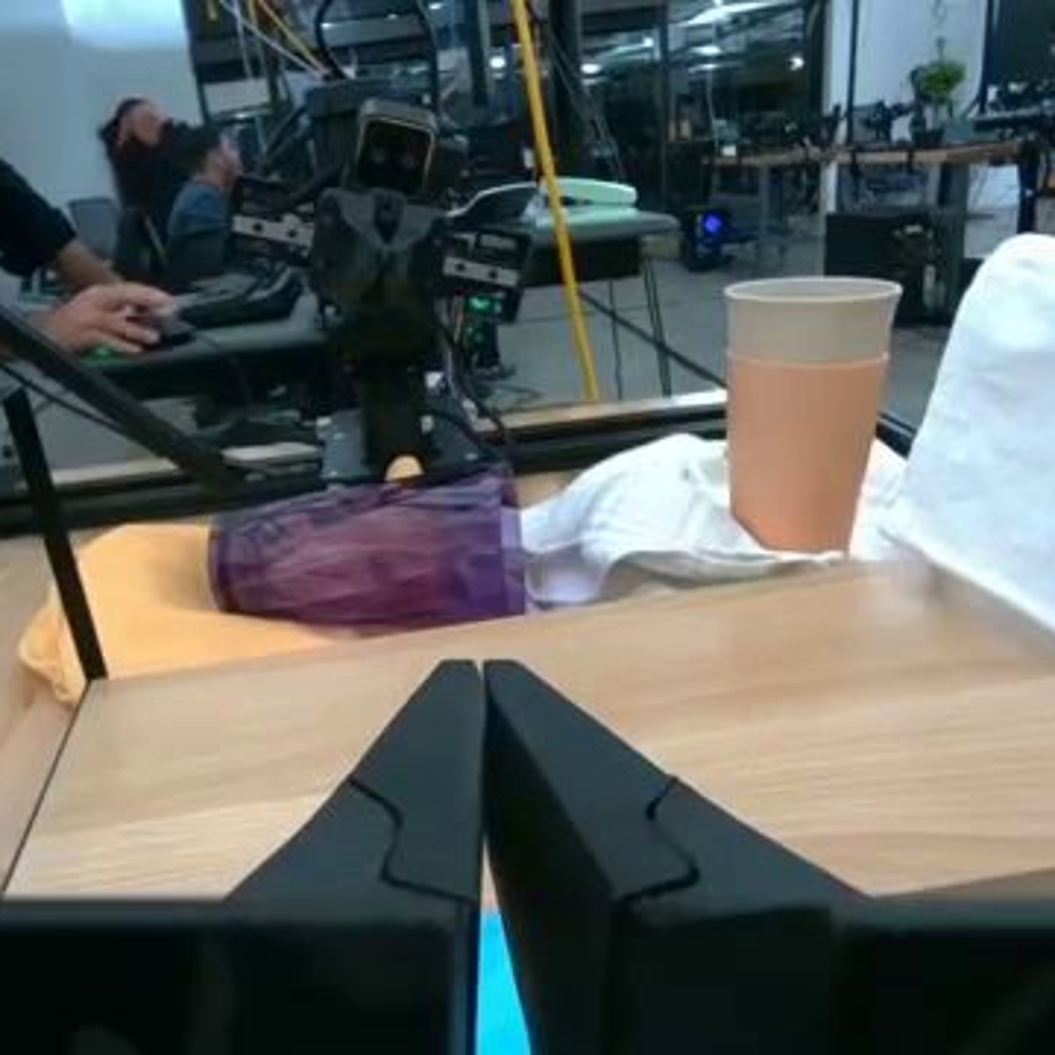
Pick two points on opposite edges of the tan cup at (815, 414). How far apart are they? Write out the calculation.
Physical size ≈ 7.0 cm
Edge pixels: (728, 414), (877, 414)
Size in the image = 877 − 728 = 149 px
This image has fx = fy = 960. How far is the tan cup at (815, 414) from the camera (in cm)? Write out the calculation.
Depth = focal length × physical size / size in the image = 960 × 7.0 / 149 = 45.1 cm
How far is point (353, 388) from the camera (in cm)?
74.6
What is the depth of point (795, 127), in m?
5.177
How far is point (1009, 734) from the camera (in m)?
0.315
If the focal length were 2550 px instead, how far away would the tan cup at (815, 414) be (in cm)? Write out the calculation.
Depth = focal length × physical size / size in the image = 2550 × 7.0 / 149 = 119.8 cm
